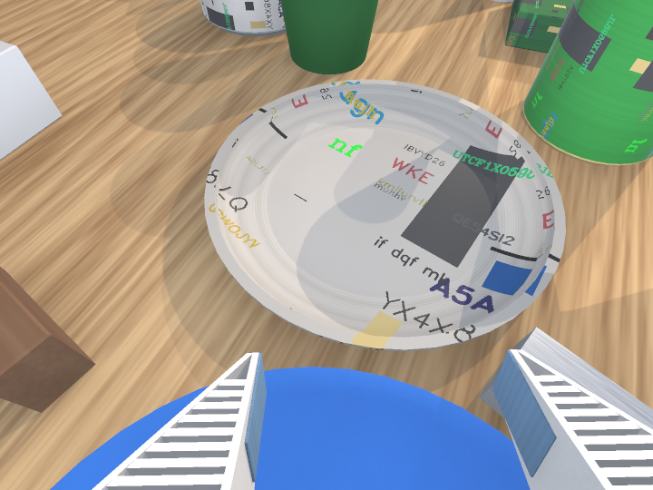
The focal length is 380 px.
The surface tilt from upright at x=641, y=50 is 0 deg.
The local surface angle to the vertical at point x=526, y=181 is 56 deg.
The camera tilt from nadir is 35 deg.
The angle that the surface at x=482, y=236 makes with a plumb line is 90 deg.
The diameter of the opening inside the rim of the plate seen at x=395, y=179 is 15.2 centimetres.
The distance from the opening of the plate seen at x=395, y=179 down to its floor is 1.3 centimetres.
